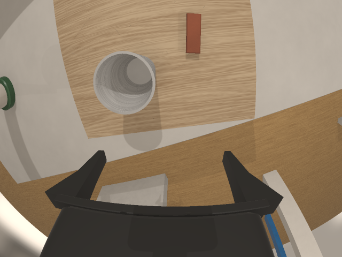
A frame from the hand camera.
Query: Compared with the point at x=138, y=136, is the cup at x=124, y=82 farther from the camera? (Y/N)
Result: N
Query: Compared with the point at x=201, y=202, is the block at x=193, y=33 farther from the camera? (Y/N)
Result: N
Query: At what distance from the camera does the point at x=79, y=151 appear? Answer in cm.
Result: Depth: 35.2 cm.
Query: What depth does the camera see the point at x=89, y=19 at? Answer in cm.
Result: It's 22.2 cm away.
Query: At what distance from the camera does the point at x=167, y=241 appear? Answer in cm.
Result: 6.3 cm from the camera.
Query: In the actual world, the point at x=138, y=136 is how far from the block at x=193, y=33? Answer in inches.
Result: Somewhere around 8.5 in.
